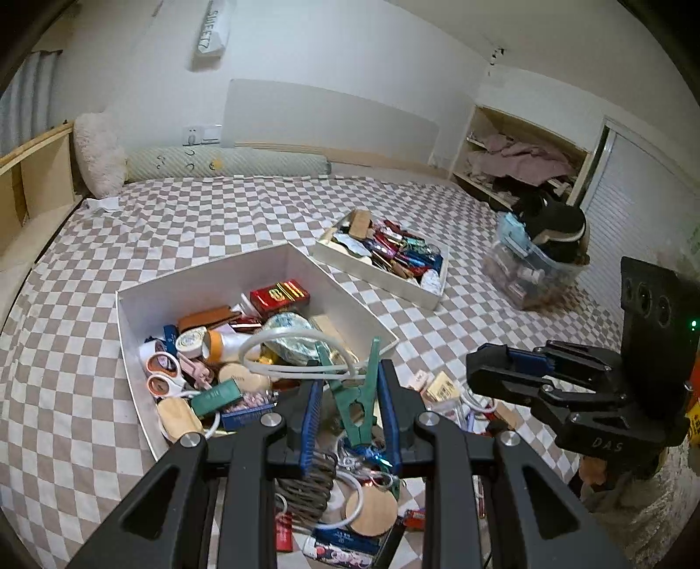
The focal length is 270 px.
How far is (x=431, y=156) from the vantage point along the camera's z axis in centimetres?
143.0

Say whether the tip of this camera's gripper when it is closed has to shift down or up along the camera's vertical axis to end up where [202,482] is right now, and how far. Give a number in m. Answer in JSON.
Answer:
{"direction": "down", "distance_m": 0.016}

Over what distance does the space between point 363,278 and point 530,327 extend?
49.3 cm

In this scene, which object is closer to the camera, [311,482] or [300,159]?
[311,482]

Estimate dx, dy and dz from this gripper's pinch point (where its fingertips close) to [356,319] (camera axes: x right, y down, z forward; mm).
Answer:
(13, -7, 257)

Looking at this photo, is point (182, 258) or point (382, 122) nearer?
point (182, 258)

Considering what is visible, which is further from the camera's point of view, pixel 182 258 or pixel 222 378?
pixel 182 258

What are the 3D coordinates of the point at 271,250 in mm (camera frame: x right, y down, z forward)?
(-130, -84, 441)

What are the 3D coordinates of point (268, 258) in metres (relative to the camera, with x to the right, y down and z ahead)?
(-0.137, -0.071, 0.447)

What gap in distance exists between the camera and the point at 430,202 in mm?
1159

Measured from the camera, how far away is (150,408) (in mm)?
234

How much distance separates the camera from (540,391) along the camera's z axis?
11.4cm

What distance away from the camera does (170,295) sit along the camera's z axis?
0.35 meters

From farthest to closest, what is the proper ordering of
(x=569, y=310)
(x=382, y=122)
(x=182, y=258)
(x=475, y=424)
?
(x=382, y=122) → (x=569, y=310) → (x=182, y=258) → (x=475, y=424)

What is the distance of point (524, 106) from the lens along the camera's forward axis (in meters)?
0.95

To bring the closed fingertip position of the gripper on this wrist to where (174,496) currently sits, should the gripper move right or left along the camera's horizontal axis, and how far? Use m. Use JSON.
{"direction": "left", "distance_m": 0.043}

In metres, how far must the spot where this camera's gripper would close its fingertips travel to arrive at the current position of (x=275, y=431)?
0.06

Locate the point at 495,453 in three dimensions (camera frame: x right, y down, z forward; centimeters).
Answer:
(4.4, 4.5, 6.1)

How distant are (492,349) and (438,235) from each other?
0.84m

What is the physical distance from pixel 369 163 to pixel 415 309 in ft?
3.44

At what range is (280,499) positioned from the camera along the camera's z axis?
0.675ft

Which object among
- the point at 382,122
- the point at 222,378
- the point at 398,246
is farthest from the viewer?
the point at 382,122

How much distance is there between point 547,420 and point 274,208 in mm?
820

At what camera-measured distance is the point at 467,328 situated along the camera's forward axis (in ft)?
1.86

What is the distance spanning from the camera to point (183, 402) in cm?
25.7

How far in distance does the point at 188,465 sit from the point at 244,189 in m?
0.95

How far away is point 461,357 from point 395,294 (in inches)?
8.05
